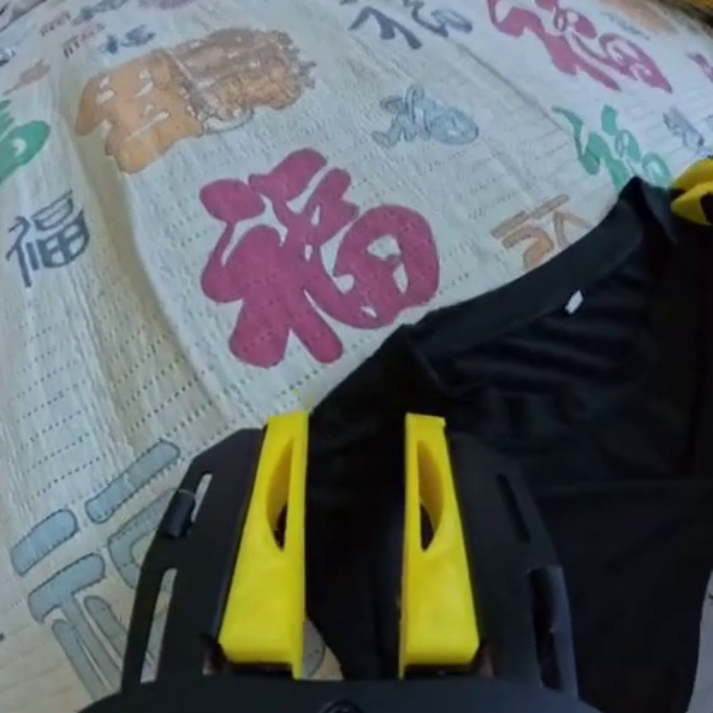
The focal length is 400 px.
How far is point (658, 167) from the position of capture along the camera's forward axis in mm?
254

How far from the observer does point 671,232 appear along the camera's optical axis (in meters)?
0.213

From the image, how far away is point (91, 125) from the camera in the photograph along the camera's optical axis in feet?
0.815

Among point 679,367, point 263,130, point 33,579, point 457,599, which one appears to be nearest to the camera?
point 457,599

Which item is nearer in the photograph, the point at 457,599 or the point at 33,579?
the point at 457,599

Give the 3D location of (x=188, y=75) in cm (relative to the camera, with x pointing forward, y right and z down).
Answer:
(26.5, -13.5, -23.4)

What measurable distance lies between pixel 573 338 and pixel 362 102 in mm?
213

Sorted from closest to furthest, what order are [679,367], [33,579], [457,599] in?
[457,599] → [33,579] → [679,367]

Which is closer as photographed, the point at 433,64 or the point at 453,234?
the point at 453,234

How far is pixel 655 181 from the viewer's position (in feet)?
0.812

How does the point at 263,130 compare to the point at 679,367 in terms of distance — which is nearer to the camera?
the point at 679,367

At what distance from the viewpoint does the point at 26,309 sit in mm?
201

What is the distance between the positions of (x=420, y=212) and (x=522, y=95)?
0.162 meters

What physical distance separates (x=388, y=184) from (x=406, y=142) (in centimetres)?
4.1

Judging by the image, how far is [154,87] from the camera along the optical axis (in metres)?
0.259

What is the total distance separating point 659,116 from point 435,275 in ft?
1.058

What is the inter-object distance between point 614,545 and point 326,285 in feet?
0.696

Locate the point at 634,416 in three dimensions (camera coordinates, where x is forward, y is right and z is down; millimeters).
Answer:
(190, 158, 30)

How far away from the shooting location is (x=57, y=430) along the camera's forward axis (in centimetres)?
18.0

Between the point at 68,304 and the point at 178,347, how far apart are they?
88 millimetres

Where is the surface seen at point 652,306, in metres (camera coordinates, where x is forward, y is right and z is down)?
(0.209, 0.186, -0.037)

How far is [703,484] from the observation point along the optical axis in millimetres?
174

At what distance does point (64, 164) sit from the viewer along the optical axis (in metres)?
0.239
